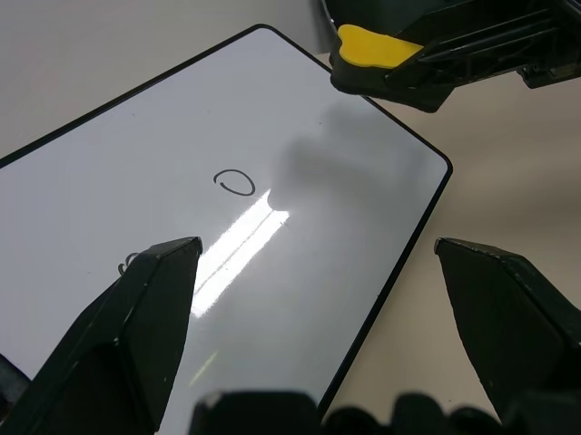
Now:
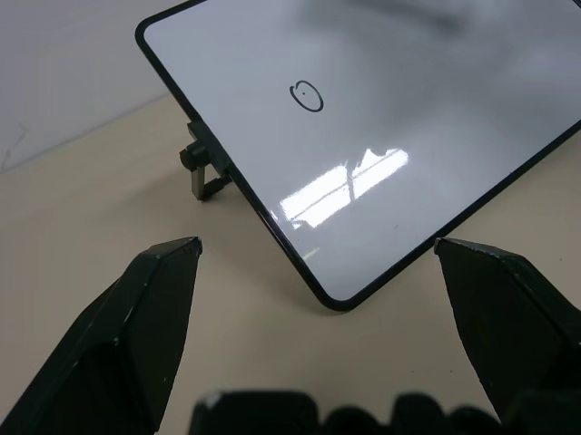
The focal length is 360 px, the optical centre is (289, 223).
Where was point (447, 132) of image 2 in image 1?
[307, 268]
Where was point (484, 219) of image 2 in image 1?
[367, 352]
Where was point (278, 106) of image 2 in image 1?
hidden
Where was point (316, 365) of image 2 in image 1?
out of view
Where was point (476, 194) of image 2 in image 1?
[352, 329]
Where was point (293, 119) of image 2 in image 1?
hidden
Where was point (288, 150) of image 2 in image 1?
hidden
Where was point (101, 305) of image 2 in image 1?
on the gripper
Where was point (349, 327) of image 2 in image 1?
out of view
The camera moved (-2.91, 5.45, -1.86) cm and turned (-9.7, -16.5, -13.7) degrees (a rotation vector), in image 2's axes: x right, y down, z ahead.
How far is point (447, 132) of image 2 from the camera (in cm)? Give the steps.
Match in image 1: (307, 268)
Lens distortion: small
Corrected for the turn = (307, 268) rotated by (9.7, 16.5, 13.7) degrees = (410, 224)
Shift in y = 224 - 132 = 92 px
Pixels from centre = 224 - 223 = 1 px
Depth = (focal length × move down - pixels from centre × move ahead) / shift = (360 × 5.45 - 1 × (-1.86)) / 92 = (1962 - (-1.86)) / 92 = 1963.86 / 92 = 21.3 cm
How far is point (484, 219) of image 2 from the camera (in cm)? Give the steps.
Match in image 1: (367, 352)
Lens distortion: small
Corrected for the turn = (367, 352) rotated by (9.7, 16.5, 13.7) degrees = (449, 324)
Shift in y = 324 - 219 = 105 px
Pixels from centre = 324 - 223 = 101 px
Depth = (focal length × move down - pixels from centre × move ahead) / shift = (360 × 5.45 - 101 × (-1.86)) / 105 = (1962 - (-187.86)) / 105 = 2149.86 / 105 = 20.5 cm
